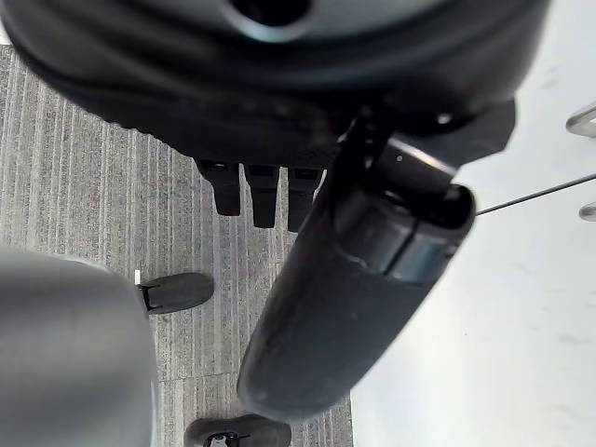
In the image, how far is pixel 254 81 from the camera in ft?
0.160

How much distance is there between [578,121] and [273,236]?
0.531 meters

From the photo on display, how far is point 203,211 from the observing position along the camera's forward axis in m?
0.609

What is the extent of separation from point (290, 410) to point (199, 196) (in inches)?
23.34

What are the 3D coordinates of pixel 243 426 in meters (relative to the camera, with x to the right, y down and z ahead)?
(-0.130, 0.377, 0.557)

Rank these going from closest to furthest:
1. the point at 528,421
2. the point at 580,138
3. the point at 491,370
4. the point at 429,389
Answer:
the point at 580,138
the point at 528,421
the point at 491,370
the point at 429,389

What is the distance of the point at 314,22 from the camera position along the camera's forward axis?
4.2cm

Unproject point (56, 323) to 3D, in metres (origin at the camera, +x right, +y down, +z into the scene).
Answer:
(-0.144, 0.051, 0.160)

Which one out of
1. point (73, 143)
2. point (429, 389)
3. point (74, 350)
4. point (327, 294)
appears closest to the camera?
point (327, 294)

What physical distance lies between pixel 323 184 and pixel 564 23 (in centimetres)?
27.3

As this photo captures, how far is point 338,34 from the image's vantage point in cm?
4.2

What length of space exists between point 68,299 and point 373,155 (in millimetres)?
209

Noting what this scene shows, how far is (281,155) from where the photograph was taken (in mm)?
73

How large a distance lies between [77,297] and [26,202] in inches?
20.90

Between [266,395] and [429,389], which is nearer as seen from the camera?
[266,395]

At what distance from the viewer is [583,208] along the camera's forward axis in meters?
0.187

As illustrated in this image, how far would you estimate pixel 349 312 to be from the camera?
61 mm

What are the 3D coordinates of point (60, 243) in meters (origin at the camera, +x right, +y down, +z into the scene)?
(-0.472, 0.018, 0.536)

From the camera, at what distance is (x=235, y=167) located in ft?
0.373

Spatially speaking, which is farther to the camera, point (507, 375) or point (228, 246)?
point (228, 246)

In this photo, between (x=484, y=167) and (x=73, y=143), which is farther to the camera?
(x=73, y=143)

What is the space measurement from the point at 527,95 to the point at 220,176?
263mm

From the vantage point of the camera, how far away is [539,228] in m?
0.229
